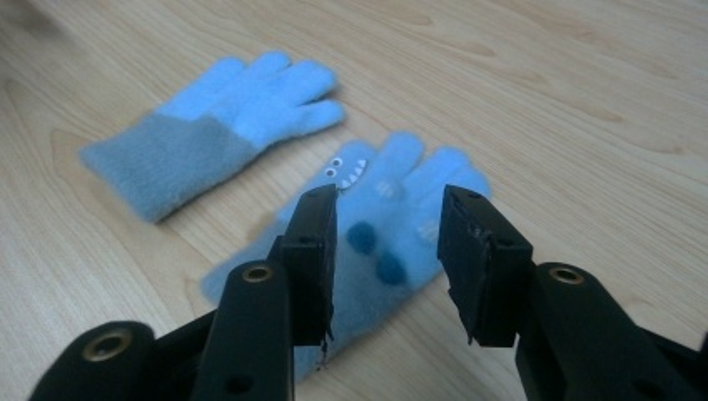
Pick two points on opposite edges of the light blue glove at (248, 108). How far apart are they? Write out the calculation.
Physical span ≈ 12.5 cm
Opposite edges: (109, 184), (323, 67)
Apparent span = √((323 − 109)² + (184 − 67)²) = 244 px
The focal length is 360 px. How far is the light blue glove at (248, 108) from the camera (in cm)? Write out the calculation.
Depth = focal length × physical span / apparent span = 360 × 12.5 / 244 = 18.4 cm
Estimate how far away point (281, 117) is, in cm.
19.0
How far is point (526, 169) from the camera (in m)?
0.191
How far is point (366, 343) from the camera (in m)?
0.148
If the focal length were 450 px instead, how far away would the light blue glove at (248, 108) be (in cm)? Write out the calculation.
Depth = focal length × physical span / apparent span = 450 × 12.5 / 244 = 23.1 cm
